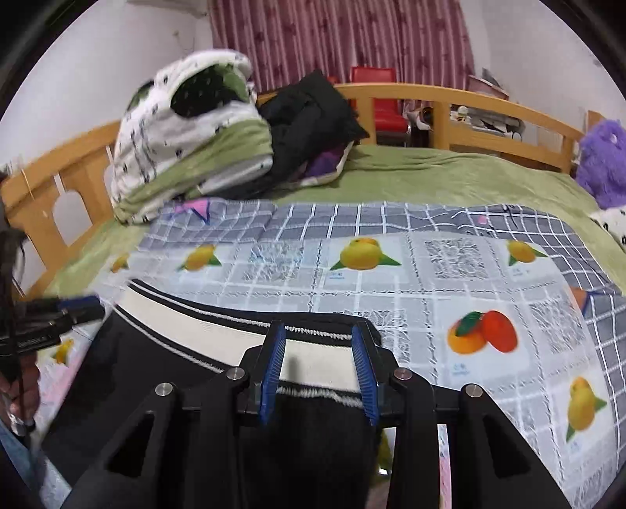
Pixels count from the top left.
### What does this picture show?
A black gripper is over a bed with a fruit-patterned cloth and a black fabric item with a cream band laid out on it.

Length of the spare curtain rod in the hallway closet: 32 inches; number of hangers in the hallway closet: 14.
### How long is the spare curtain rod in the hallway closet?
32 inches

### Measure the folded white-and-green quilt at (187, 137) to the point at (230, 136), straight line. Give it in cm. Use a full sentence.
Between the folded white-and-green quilt at (187, 137) and the point at (230, 136), the distance is 11.0 centimetres.

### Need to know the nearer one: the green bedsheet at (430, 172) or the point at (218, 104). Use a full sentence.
In this photo, of the green bedsheet at (430, 172) and the point at (218, 104), the one closer to the camera is the point at (218, 104).

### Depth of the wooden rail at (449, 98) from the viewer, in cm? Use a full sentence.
The depth of the wooden rail at (449, 98) is 57.3 centimetres.

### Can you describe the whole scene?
A bed with a wooden frame is covered by a green sheet, with a checked cloth and a fruit-print cloth spread on top. A bundled quilt and a black pillow or cushion sit near the far side, and a fuzzy purple item is at the right. In front, a black gripper with blue strips on its fingers is over a black and cream piece of fabric, and there is a patterned curtain and a red chair behind the bed.

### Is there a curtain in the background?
Yes, there is.

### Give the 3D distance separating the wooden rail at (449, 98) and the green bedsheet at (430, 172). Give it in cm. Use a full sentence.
The distance from the wooden rail at (449, 98) to the green bedsheet at (430, 172) is 35.0 centimetres.

